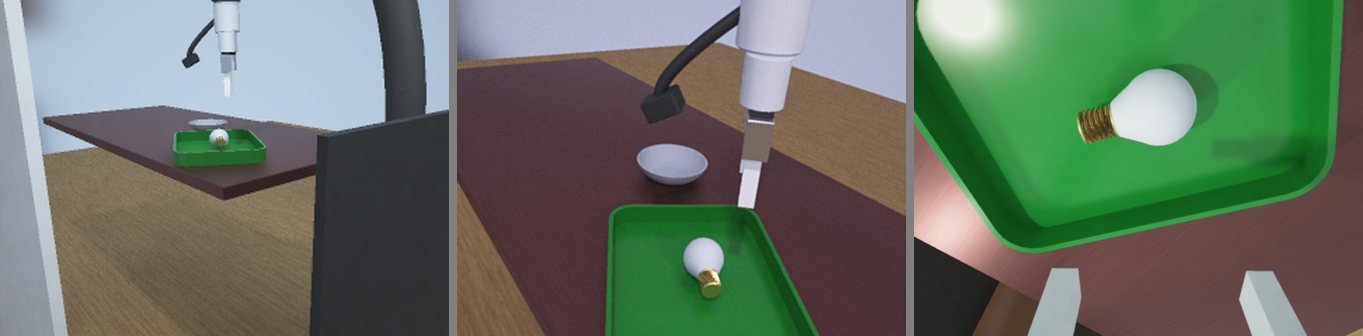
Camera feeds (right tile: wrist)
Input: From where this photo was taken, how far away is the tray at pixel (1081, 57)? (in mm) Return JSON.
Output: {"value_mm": 213}
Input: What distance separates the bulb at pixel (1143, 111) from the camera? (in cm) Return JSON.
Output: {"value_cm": 18.1}
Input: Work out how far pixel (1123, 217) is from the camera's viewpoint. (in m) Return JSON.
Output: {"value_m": 0.271}
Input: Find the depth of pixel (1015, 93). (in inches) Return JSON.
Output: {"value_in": 8.9}
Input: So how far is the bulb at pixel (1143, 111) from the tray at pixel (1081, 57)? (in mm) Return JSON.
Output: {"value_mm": 73}
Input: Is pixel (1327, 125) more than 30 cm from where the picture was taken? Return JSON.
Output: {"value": false}
